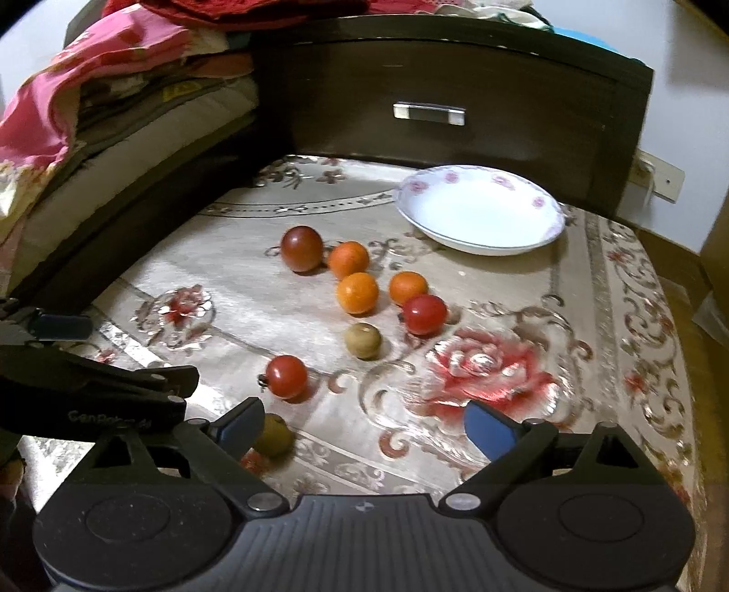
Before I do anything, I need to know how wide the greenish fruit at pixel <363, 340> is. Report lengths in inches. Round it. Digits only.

1

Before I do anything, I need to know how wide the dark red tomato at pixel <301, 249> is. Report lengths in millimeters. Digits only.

39

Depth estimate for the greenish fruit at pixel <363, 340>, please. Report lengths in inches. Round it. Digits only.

9

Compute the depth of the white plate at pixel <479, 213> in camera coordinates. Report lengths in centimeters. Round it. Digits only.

35

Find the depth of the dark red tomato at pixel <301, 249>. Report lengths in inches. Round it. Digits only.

11

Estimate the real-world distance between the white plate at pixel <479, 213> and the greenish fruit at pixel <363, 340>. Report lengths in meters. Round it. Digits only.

0.22

